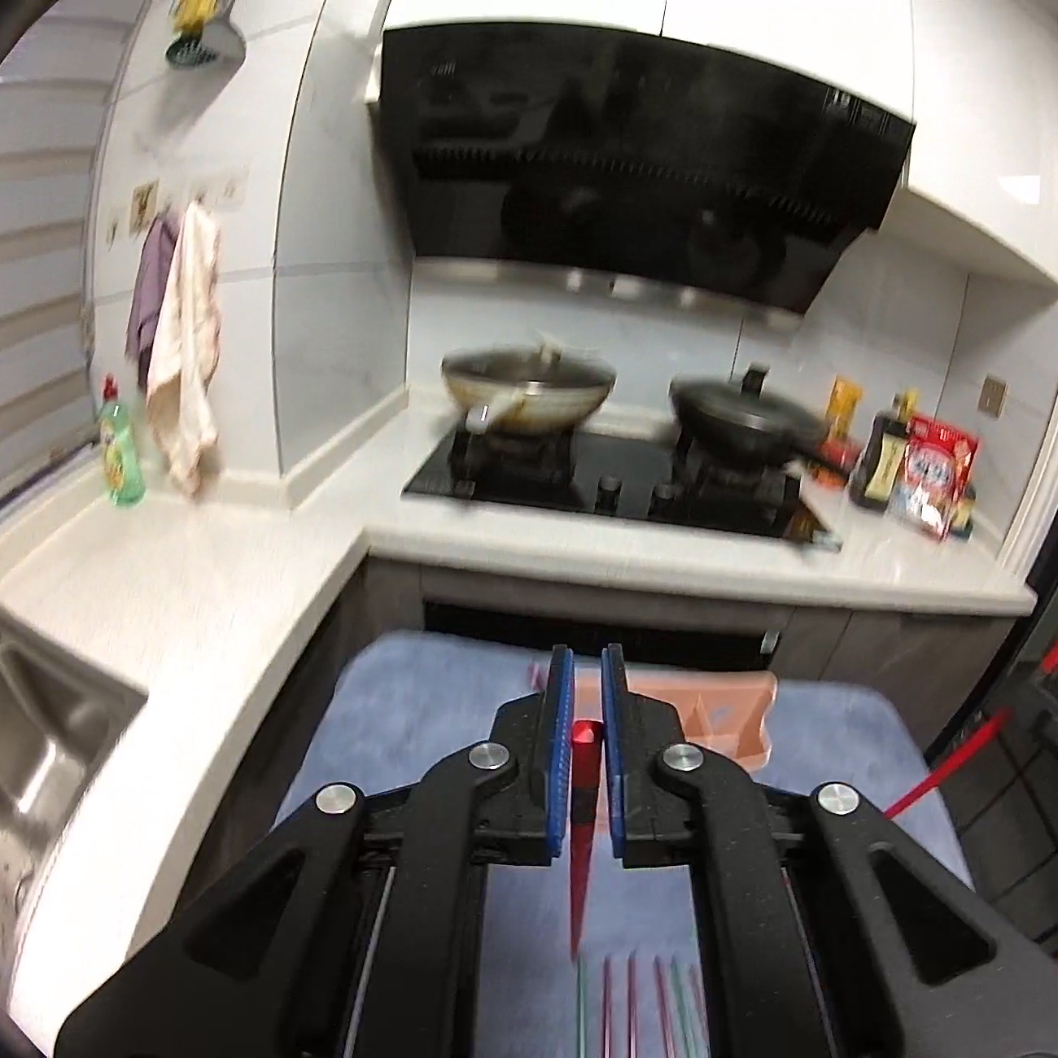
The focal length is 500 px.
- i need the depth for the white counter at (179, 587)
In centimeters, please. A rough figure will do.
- It's about 47 cm away.
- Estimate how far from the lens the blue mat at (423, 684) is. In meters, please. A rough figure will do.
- I'd say 0.51 m.
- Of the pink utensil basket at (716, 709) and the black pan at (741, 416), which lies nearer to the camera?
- Pretty sure it's the pink utensil basket.
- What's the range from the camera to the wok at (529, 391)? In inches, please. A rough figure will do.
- About 30 in from the camera.
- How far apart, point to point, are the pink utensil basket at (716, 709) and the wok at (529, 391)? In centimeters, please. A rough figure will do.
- About 56 cm apart.
